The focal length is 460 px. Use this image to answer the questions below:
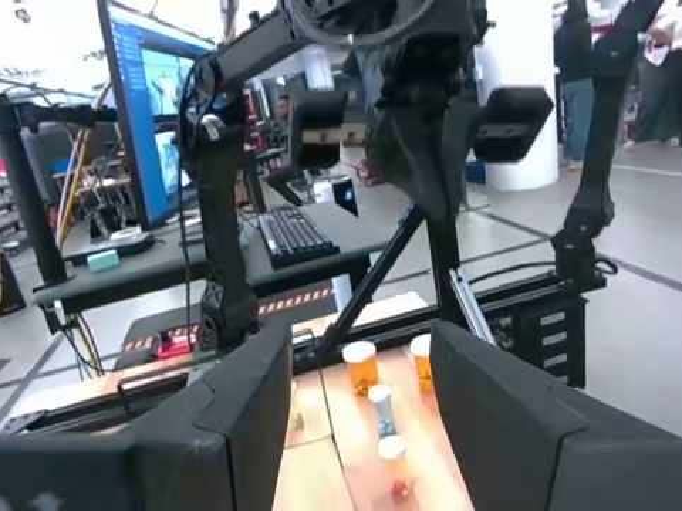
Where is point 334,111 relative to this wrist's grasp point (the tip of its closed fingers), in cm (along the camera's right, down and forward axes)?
(-1.0, -12.0, 20.9)

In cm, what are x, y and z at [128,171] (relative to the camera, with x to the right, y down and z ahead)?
(-39.2, -15.6, 82.9)

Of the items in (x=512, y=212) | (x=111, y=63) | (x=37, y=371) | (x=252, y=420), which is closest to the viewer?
(x=252, y=420)

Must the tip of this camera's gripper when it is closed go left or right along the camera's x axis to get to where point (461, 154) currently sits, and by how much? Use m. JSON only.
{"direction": "right", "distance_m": 0.076}

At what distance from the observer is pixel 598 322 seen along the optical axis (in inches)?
86.24

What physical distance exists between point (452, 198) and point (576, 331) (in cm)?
61.5

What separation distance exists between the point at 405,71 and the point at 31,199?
33.38 inches

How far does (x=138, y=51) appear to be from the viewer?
0.859 m

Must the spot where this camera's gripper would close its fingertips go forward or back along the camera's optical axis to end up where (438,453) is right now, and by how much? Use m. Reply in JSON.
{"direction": "forward", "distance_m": 0.408}

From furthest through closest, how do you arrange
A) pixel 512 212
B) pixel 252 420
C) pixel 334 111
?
1. pixel 512 212
2. pixel 334 111
3. pixel 252 420

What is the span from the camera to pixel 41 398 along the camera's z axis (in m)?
0.778

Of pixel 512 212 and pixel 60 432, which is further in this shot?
pixel 512 212

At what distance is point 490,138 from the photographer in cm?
36.2

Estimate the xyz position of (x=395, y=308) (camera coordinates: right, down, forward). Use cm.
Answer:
(10.0, 9.9, 86.1)

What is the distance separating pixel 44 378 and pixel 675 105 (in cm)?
552.8

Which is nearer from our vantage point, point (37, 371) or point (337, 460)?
point (337, 460)

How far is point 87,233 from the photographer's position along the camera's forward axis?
1279 mm

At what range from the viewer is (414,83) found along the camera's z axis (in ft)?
1.081

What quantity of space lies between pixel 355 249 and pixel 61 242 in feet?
2.170

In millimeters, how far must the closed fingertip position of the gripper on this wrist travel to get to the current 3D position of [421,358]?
528

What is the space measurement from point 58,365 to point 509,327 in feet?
9.547

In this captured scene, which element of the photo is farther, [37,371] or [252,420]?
[37,371]

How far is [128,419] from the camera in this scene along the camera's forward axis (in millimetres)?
684

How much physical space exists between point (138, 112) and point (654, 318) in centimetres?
228.4

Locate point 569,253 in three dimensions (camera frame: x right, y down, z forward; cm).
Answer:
(38.5, -0.4, 79.3)

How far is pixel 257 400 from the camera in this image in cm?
7.0

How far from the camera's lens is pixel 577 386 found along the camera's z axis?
2.725ft
